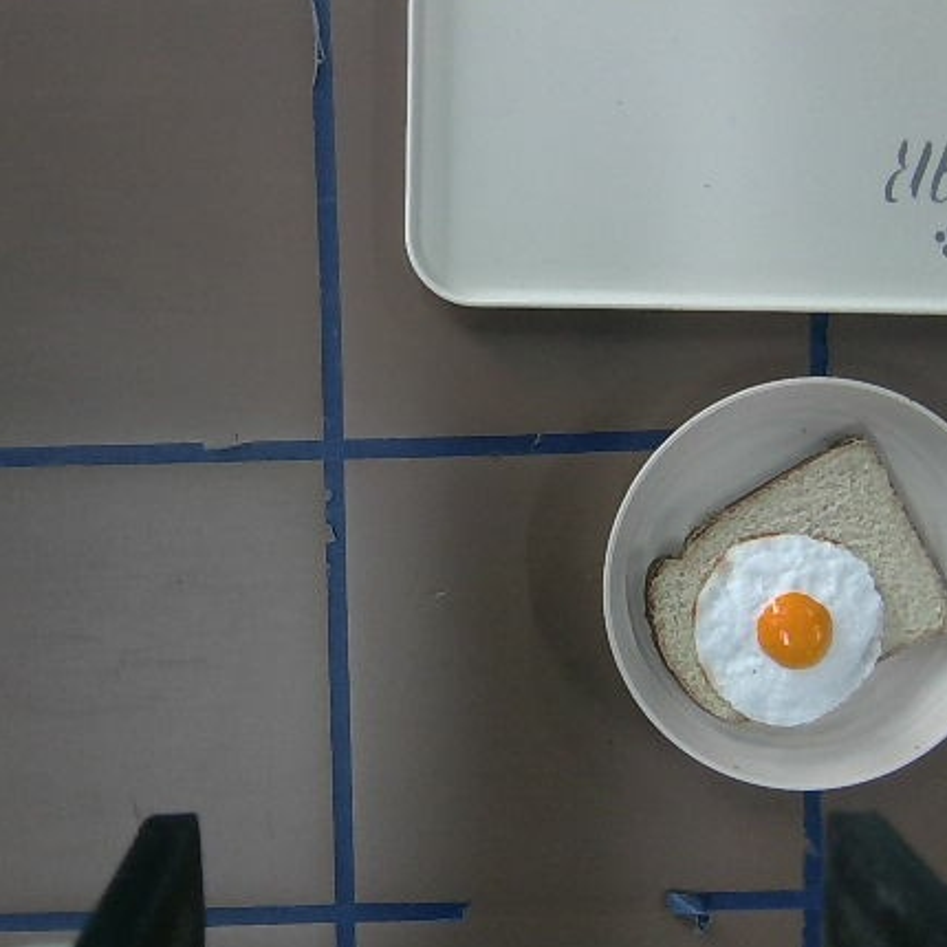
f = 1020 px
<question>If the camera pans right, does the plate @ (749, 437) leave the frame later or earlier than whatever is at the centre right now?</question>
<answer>later</answer>
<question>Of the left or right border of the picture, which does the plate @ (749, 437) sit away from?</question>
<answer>left</answer>
